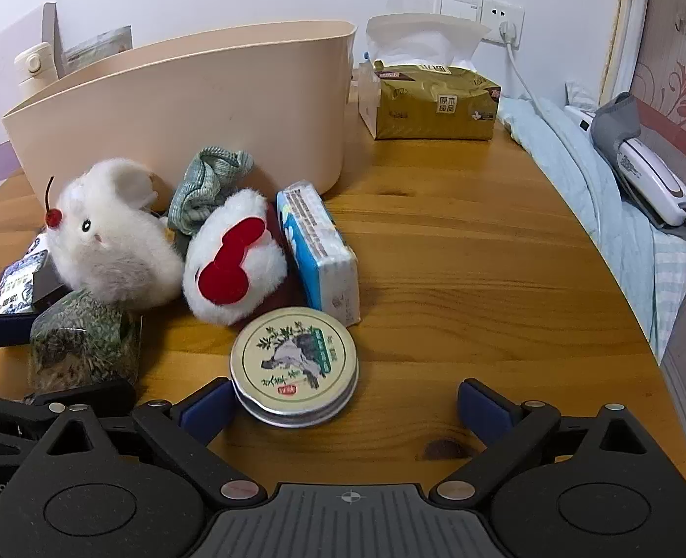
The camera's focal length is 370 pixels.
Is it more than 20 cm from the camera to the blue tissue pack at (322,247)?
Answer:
no
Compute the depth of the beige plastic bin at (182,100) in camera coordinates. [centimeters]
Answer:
18.4
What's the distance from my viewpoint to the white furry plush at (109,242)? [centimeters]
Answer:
14.8
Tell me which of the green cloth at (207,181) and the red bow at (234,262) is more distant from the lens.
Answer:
green cloth
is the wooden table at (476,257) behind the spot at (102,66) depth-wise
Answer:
no
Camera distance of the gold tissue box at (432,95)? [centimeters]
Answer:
31.5
